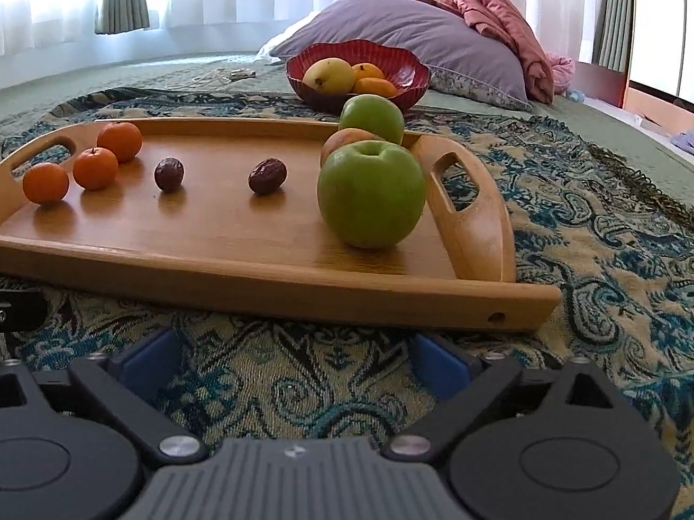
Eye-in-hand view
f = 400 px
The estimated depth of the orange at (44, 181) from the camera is 23 cm.
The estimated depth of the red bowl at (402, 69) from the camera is 57 cm.
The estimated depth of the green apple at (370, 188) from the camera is 18 cm.
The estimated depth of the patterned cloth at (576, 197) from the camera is 28 cm.
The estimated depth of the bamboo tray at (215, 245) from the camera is 21 cm.
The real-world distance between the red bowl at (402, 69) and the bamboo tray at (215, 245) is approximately 49 cm.
